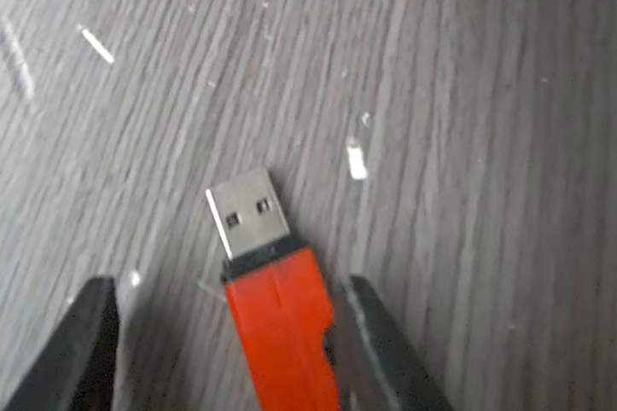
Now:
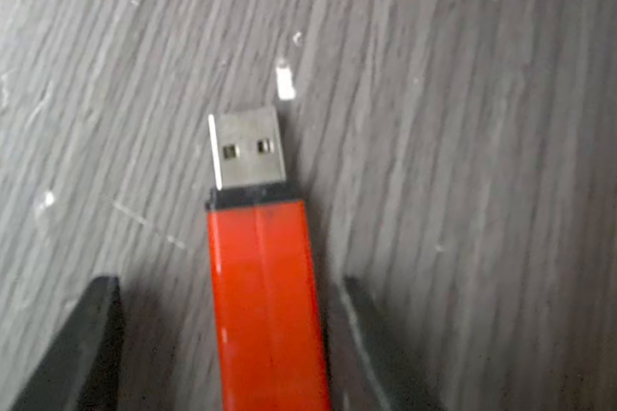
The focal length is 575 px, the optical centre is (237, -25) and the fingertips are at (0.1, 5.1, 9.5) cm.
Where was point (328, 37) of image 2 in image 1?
[394, 119]
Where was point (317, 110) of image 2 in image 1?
[389, 189]
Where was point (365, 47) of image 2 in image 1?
[430, 128]
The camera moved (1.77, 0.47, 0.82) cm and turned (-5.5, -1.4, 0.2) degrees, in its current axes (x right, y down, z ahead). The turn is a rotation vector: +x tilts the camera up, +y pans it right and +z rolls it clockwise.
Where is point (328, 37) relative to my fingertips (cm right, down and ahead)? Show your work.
Match in image 1: (394, 119)
Lens distortion: small
Corrected for the turn = (394, 119) rotated by (5.5, 1.4, -0.2) degrees = (406, 62)
Disparity in x = 406 − 328 = 78 px
Pixels from centre = 406 − 237 = 169 px
Depth = (focal length × move right − pixels from centre × move ahead) ÷ disparity = (575 × 1.77 − 169 × 0.82) ÷ 78 = (1017.75 − 138.58) ÷ 78 = 879.17 ÷ 78 = 11.3 cm
Right of the camera = (x − centre x) × depth ÷ focal length = (328 − 237) × 11.3 ÷ 575 = 1.8 cm
Down from the camera = (y − centre y) × depth ÷ focal length = (37 − (-25)) × 11.3 ÷ 575 = 1.2 cm
From the fingertips = (right, down, depth) − fingertips = (1.8, 1.2, 11.3) − (0.1, 5.1, 9.5) = (1.7, -3.9, 1.8) cm
Between the fingers? no
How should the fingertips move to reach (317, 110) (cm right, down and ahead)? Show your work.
Match in image 1: (389, 189)
Lens distortion: small
Corrected for the turn = (389, 189) rotated by (5.5, 1.4, -0.2) degrees = (400, 129)
Disparity in x = 400 − 317 = 83 px
Pixels from centre = 400 − 237 = 163 px
Depth = (focal length × move right − pixels from centre × move ahead) ÷ disparity = (575 × 1.77 − 163 × 0.82) ÷ 83 = (1017.75 − 133.66) ÷ 83 = 884.09 ÷ 83 = 10.7 cm
Right of the camera ≈ 1.5 cm
Down from the camera ≈ 2.3 cm
From the fingertips = (right, down, depth) − fingertips = (1.5, 2.3, 10.7) − (0.1, 5.1, 9.5) = (1.4, -2.8, 1.2) cm
Between the fingers? no
